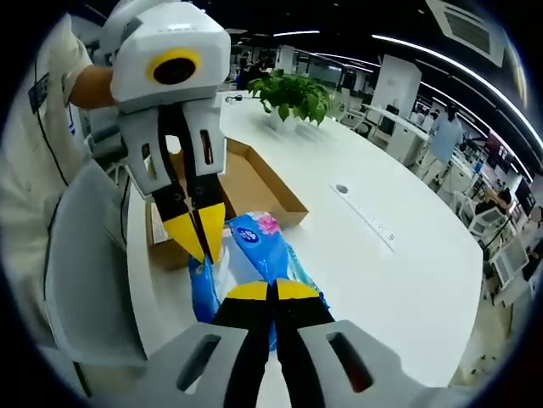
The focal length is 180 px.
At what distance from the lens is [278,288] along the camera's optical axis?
91 mm

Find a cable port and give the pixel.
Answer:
[341, 189]

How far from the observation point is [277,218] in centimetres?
31.9

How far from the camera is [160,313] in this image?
0.213m

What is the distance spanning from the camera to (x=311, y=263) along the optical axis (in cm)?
33.0

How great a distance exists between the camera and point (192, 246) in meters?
0.117

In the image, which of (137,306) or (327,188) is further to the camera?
(327,188)

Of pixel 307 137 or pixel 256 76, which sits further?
pixel 256 76

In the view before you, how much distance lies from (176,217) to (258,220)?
0.079 m

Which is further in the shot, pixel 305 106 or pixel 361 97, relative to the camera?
pixel 361 97

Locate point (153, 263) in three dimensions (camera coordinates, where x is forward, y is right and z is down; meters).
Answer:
(0.275, -0.232, 0.122)

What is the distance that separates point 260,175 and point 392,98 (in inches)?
216.05

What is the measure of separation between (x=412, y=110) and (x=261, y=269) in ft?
20.320

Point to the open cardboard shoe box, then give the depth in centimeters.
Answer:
[250,183], 42.3 centimeters

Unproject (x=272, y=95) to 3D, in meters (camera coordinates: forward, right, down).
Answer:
(0.645, 0.000, -0.430)

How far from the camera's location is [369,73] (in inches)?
161.05

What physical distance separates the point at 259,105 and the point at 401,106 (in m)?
4.851

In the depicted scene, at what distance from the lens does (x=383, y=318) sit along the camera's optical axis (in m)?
0.243

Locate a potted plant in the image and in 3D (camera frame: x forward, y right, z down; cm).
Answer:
[293, 89], at (60.7, 8.1, -43.8)

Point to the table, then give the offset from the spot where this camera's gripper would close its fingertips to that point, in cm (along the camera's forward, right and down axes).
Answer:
[390,272], offset (19.5, 26.0, 10.9)

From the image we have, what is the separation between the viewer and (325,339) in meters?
0.047

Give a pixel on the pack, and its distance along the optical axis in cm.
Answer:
[254, 238], 14.6 cm
